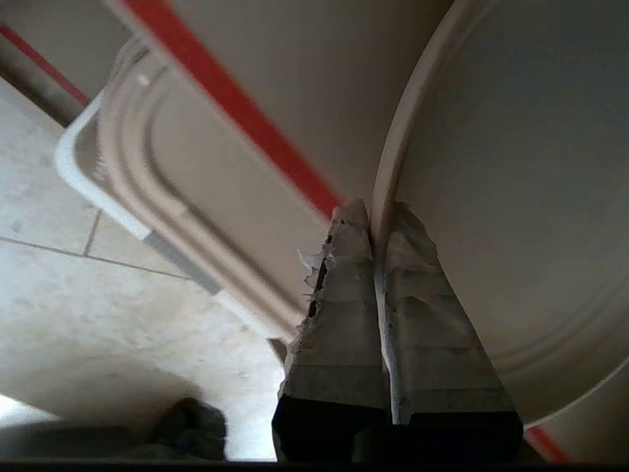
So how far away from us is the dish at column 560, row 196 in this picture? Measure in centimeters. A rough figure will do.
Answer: About 20 cm from the camera.
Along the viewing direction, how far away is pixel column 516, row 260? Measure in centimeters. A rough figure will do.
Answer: Estimated at 20 cm.
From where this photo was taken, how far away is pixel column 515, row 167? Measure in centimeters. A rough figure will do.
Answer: It's roughly 18 cm from the lens.
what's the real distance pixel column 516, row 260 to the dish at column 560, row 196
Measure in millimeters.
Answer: roughly 38 mm
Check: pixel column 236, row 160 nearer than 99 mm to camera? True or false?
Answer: false
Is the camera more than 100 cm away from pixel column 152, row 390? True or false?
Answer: false
